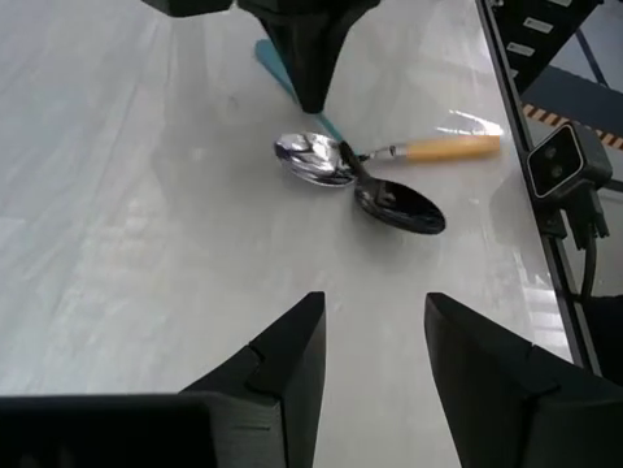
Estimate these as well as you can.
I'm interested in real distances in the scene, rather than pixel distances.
Q: Quick check: how far is pixel (304,412) from pixel (589,33)? No need to be exact.
A: 3285 millimetres
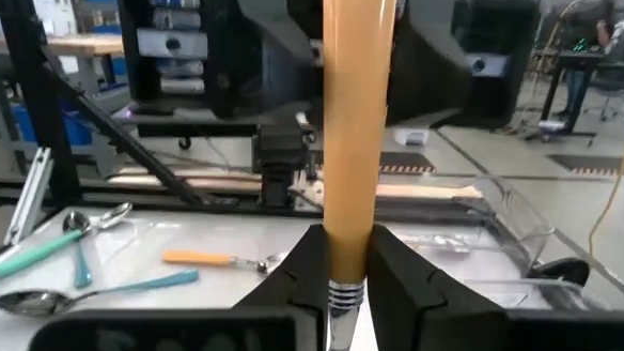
Q: Quick check: how far is pixel (268,305) from pixel (1,4)? No need to be exact.
A: 573 millimetres
